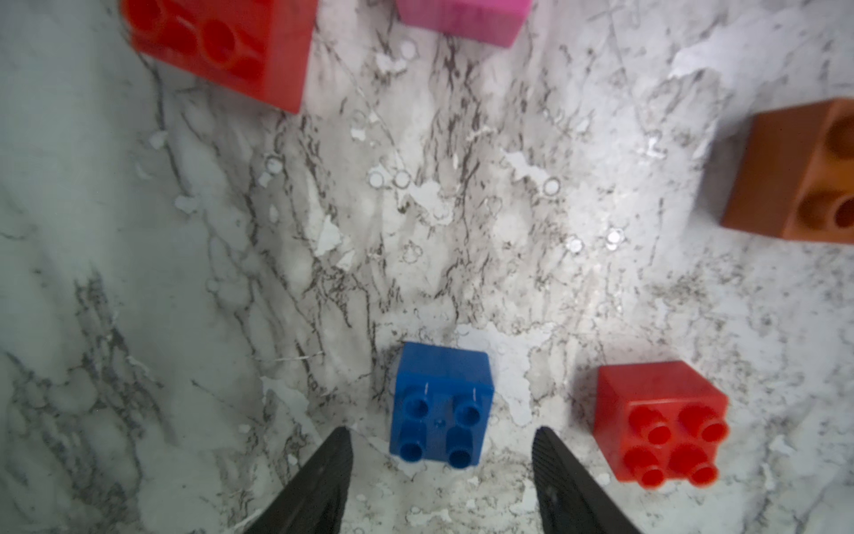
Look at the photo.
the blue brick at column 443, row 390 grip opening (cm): 3
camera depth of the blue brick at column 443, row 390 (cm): 9
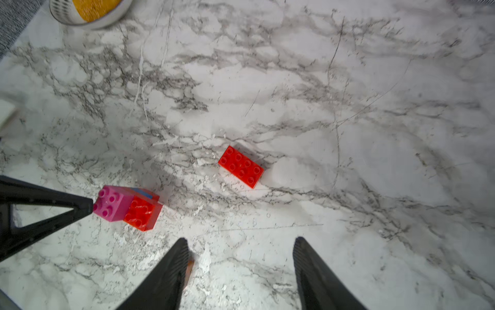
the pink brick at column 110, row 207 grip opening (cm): 4
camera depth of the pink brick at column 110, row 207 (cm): 21
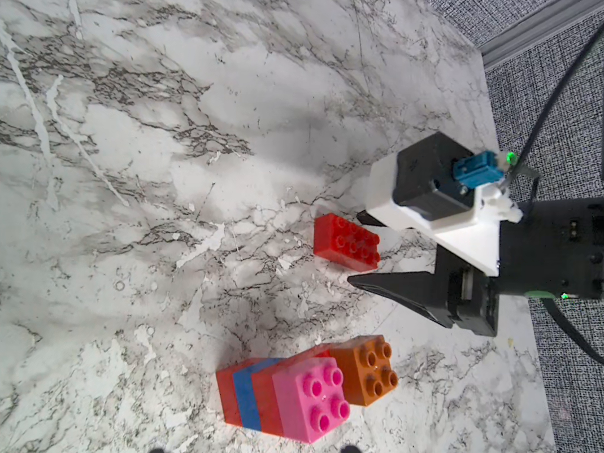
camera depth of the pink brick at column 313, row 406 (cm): 19
